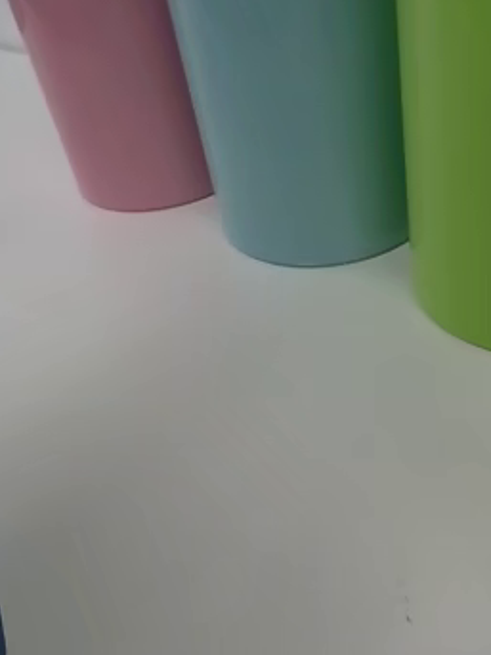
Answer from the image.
Could you estimate how far the spot at (201, 23) is from the camera? Answer in cm.
41.1cm
What is the depth value of the spot at (96, 421)? Answer in cm.
40.2cm
What depth would a depth sensor at the camera report for the spot at (333, 415)? Answer in cm.
37.6cm
distance from camera to the spot at (430, 65)? Answer in cm.
32.9cm
